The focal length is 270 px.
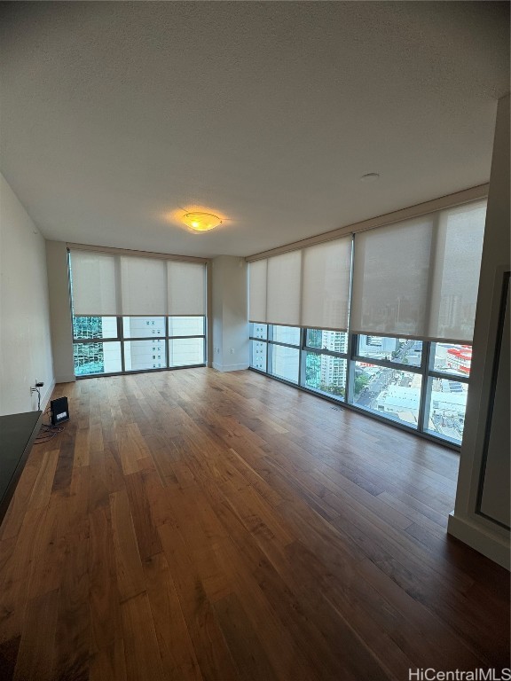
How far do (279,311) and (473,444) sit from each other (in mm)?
4024

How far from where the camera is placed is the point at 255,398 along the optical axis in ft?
15.0

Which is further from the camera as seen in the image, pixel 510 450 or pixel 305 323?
pixel 305 323

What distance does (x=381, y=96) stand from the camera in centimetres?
150

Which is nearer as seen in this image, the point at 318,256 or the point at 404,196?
the point at 404,196

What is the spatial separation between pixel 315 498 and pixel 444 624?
966 millimetres

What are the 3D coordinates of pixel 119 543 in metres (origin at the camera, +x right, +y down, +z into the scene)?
(-0.88, 1.31, 1.74)

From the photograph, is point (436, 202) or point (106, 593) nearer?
point (106, 593)

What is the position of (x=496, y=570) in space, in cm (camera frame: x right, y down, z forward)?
(144, 137, 161)

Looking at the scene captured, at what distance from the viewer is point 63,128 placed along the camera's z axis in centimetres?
183

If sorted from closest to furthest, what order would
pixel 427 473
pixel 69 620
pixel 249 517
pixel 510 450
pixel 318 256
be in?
pixel 69 620, pixel 510 450, pixel 249 517, pixel 427 473, pixel 318 256

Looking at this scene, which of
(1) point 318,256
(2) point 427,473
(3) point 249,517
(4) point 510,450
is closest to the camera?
(4) point 510,450

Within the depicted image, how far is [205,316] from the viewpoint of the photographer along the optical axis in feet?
22.1

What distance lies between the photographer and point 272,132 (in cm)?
183

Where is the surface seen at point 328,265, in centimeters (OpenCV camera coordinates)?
(118, -121, 434)

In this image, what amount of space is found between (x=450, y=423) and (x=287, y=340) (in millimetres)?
3069

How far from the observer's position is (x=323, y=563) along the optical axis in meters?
1.61

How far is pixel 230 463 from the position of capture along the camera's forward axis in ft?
8.68

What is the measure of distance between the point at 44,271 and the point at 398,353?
5.93 metres

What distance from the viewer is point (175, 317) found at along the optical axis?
21.0ft

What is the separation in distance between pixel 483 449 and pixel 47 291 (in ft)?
21.0

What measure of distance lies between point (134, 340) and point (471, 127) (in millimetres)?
6059

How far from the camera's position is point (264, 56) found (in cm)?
128
